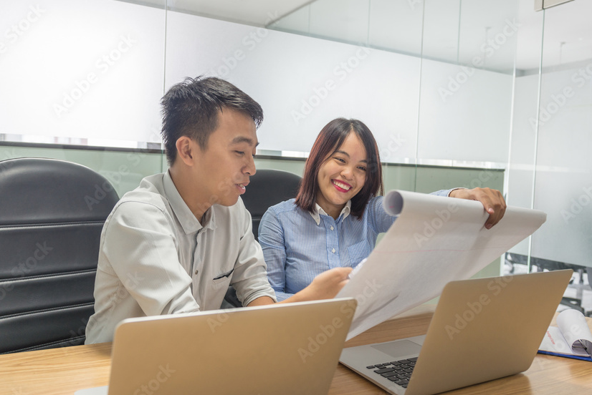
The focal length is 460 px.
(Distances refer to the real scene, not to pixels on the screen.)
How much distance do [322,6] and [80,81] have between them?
4.93 ft

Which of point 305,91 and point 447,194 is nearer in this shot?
point 447,194

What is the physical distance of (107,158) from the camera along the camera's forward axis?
76.3 inches

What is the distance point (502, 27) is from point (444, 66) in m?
0.38

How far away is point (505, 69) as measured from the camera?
2.74 metres

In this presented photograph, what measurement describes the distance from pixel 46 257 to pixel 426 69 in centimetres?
246

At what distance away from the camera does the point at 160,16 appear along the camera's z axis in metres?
2.04

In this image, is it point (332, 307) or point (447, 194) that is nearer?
point (332, 307)

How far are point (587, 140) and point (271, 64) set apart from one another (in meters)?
1.66

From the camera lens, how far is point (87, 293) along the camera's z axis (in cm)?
128

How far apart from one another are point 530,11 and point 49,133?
2592 millimetres

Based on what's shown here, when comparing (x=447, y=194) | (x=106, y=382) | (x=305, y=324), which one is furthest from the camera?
(x=447, y=194)

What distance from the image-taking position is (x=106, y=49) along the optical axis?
1.91 meters

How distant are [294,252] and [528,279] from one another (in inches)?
37.6

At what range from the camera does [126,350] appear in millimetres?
430

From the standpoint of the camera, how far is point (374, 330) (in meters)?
1.01

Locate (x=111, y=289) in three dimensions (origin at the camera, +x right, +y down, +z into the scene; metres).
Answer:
(-0.42, 0.21, 1.03)

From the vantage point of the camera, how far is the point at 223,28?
2.23 metres

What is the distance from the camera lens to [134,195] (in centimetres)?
104

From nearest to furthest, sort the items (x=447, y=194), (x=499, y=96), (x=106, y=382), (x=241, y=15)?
(x=106, y=382)
(x=447, y=194)
(x=241, y=15)
(x=499, y=96)

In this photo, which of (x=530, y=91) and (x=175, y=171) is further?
(x=530, y=91)

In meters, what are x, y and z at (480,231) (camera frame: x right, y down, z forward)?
(0.28, 0.05, 0.71)

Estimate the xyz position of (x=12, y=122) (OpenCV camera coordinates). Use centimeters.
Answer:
(-111, -29, 175)
